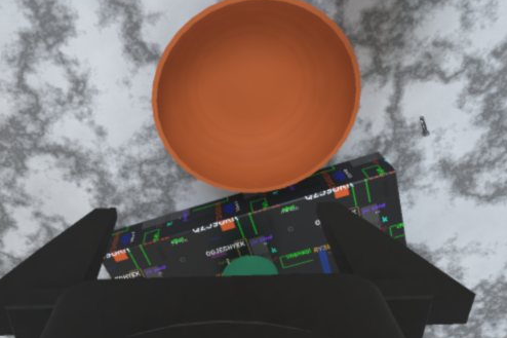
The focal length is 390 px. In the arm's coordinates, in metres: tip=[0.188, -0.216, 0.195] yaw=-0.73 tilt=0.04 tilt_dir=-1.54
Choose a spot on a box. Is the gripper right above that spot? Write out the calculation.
Box: pixel (260, 226)
Where the gripper would land: (208, 90)
Error right in the picture ≈ 0.034 m
Error up in the picture ≈ -0.095 m
Picture right, in the arm's axes = (cos(yaw), sin(yaw)) = (cos(-0.73), sin(-0.73)) = (0.745, -0.667)
Picture up, in the arm's axes = (-sin(yaw), cos(yaw)) = (0.667, 0.745)
Move = error right × picture right + error up × picture up = 0.034 × (0.745, -0.667) + (-0.095) × (0.667, 0.745) = (-0.038, -0.093) m
Target = tip + move = (0.188, -0.216) + (-0.038, -0.093) = (0.150, -0.309) m
Distance to move = √((-0.038)² + (-0.093)²) = 0.100 m
Lined up (within 0.02 m)? 0.100 ≥ 0.02, so no
